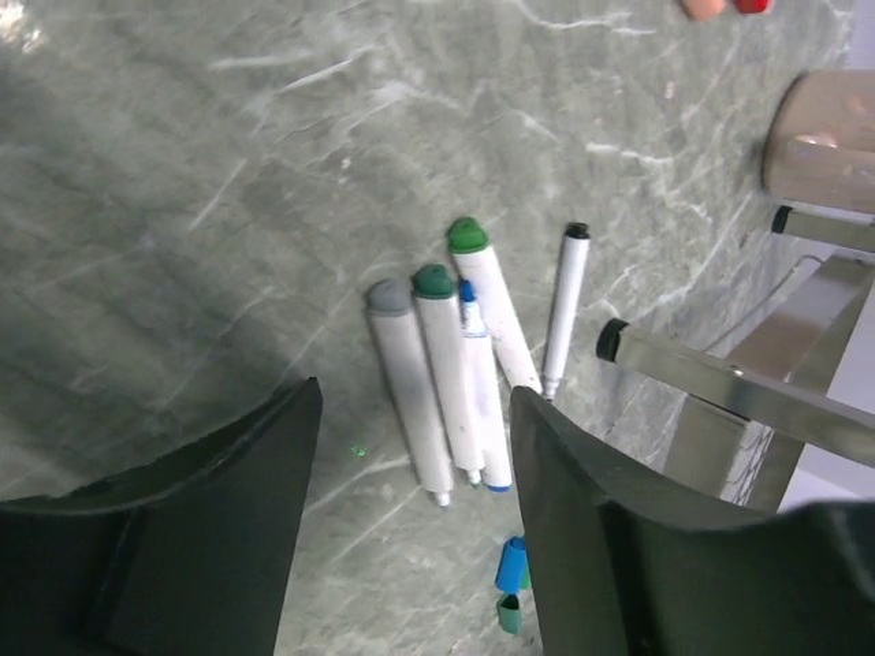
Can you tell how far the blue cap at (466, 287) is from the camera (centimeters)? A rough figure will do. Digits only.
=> 18
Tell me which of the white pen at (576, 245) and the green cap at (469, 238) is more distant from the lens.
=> white pen
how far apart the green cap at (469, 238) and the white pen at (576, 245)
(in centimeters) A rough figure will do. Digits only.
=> 7
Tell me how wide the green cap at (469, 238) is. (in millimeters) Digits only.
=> 12
